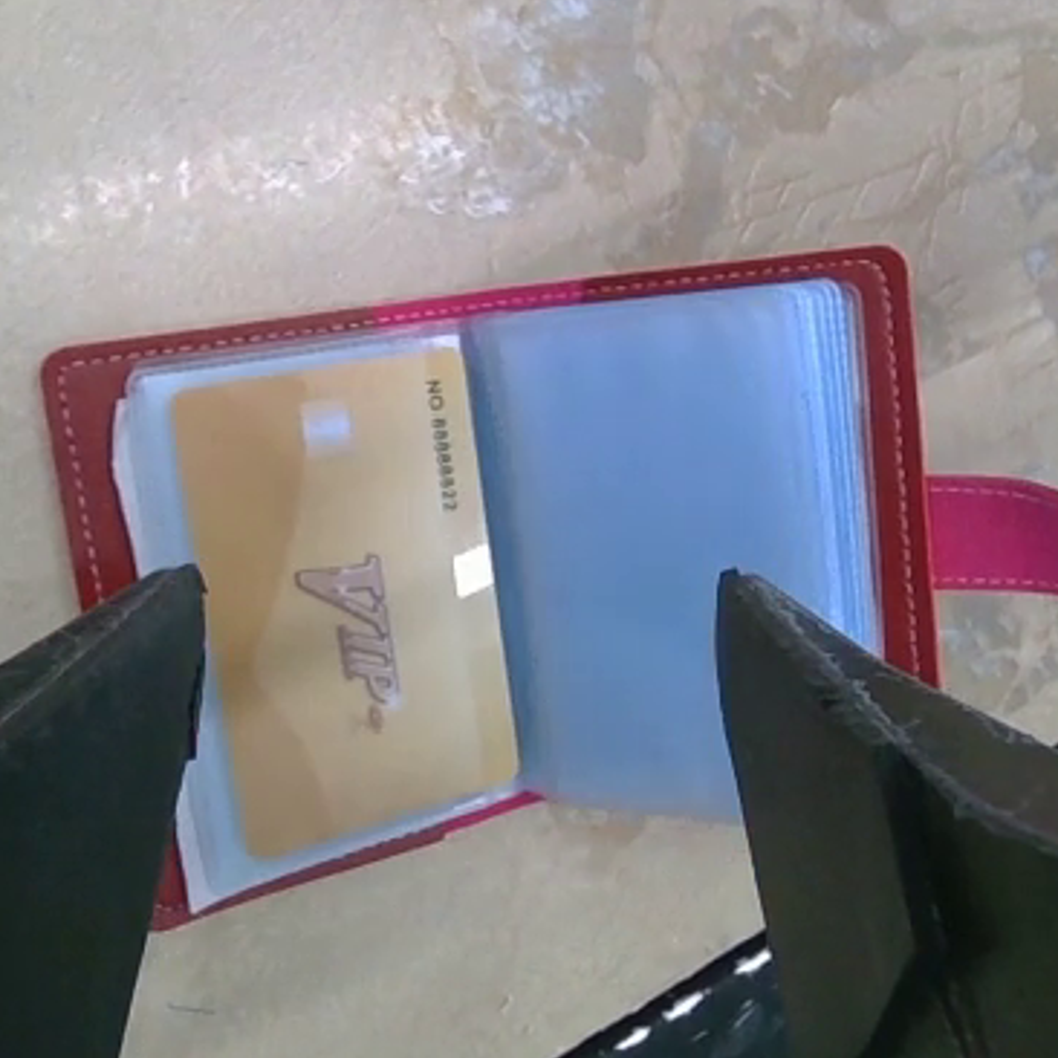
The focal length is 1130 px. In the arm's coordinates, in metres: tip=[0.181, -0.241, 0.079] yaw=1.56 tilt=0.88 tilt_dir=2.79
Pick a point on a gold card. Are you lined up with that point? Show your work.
Gold card: pixel (330, 478)
Spot straight below the gripper: (343, 533)
Error right in the image ~ -0.002 m
Error up in the image ~ 0.010 m
Image right, in the arm's axes = (cos(yaw), sin(yaw)) = (cos(1.56), sin(1.56)) = (0.011, 1.000)
Image up, in the arm's axes = (-sin(yaw), cos(yaw)) = (-1.000, 0.011)
Move = error right * image right + error up * image up = -0.002 * (0.011, 1.000) + 0.010 * (-1.000, 0.011) = (-0.010, -0.002) m
New position = tip + move = (0.181, -0.241) + (-0.010, -0.002) = (0.171, -0.243) m
Distance to move = sqrt((-0.010)**2 + (-0.002)**2) = 0.010 m
Lined up (within 0.02 m)? 0.010 < 0.02, so yes
